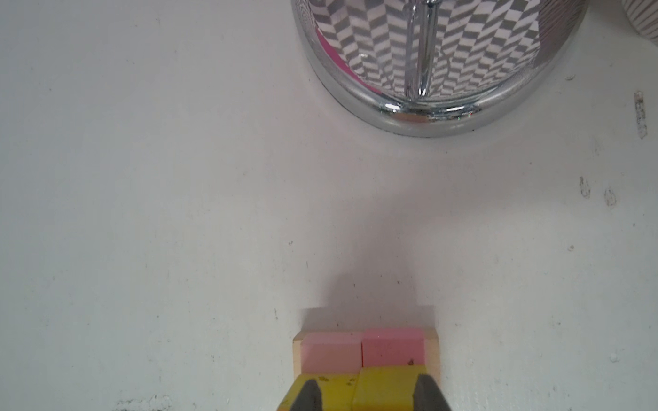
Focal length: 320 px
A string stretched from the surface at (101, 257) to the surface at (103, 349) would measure 5 centimetres.
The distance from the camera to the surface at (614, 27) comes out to 15 centimetres.
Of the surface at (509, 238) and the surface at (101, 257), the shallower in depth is the surface at (509, 238).
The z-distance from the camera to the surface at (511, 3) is 15 centimetres.
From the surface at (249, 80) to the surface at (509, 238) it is 17 centimetres.
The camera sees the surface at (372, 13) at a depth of 16 centimetres.
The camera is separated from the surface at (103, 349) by 21 centimetres.
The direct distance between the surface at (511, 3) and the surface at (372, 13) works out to 7 centimetres.
